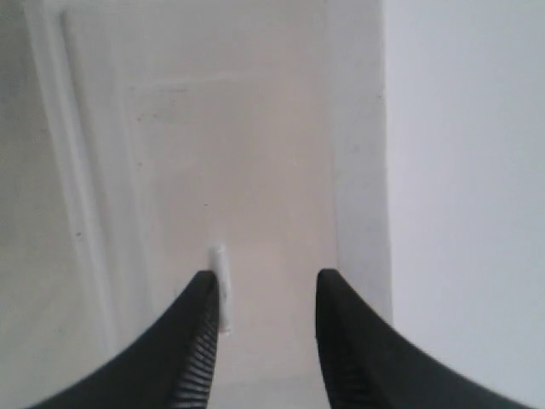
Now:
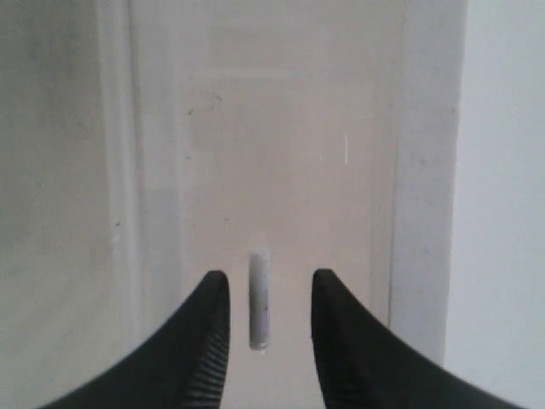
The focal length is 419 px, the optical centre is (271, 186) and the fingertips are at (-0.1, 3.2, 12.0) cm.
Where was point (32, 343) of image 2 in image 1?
[23, 347]
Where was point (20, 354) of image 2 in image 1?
[12, 358]
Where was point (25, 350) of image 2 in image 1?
[16, 354]
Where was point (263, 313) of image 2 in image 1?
[224, 300]
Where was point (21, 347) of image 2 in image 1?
[13, 352]
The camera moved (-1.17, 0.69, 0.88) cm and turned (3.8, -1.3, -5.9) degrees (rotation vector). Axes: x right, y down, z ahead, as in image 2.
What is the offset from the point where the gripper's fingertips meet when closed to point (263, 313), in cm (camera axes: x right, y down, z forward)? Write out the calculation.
In image 1: (224, 300)
Lens distortion: small
Without the rotation = (224, 300) rotated by (-3.8, 1.3, 5.9) degrees = (220, 325)
Disparity in x = 220 − 263 = -43 px
Pixels from centre = 220 − 271 = -51 px
Depth = (focal length × move right − pixels from centre × move ahead) ÷ disparity = (419 × (-1.17) − (-51) × 0.88) ÷ (-43) = (-490.23 − (-44.88)) ÷ (-43) = -445.35 ÷ (-43) = 10.4 cm
Right of the camera = (x − centre x) × depth ÷ focal length = (263 − 271) × 10.4 ÷ 419 = -0.2 cm
Down from the camera = (y − centre y) × depth ÷ focal length = (313 − 186) × 10.4 ÷ 419 = 3.2 cm
From the fingertips = (right, down, depth) − fingertips = (-0.2, 3.2, 10.4) − (-0.1, 3.2, 12.0) = (-0.1, 0.0, -1.6) cm
If I closed now, would that point be between the fingertips? yes
